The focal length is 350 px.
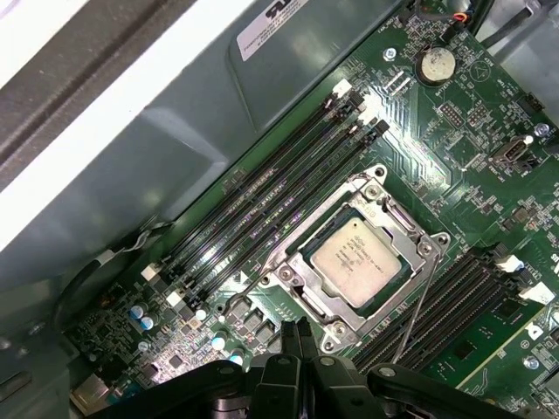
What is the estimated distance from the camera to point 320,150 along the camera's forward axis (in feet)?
0.666

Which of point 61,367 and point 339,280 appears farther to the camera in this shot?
point 339,280

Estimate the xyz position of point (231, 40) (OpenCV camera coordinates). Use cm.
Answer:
(-1.2, -4.5, 8.7)

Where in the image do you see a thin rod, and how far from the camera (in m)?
(417,311), 0.202 m

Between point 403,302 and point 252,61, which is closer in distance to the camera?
point 252,61

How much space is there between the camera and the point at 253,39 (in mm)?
97

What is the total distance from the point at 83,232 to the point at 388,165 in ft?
0.535

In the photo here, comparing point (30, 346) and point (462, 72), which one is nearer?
point (30, 346)

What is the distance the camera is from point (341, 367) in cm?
11.0

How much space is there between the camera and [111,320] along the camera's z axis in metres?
0.212

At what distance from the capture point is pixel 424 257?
7.97 inches

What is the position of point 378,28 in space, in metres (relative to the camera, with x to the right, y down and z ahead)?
(0.060, -0.112, 0.204)

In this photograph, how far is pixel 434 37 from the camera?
0.203 m

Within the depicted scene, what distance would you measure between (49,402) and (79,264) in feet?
0.205

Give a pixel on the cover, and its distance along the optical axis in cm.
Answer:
[398, 209], 20.2 cm

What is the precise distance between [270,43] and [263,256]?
0.418ft

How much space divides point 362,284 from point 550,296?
0.117 metres

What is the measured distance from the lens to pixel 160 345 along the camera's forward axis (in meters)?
0.212

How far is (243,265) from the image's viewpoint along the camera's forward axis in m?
0.209
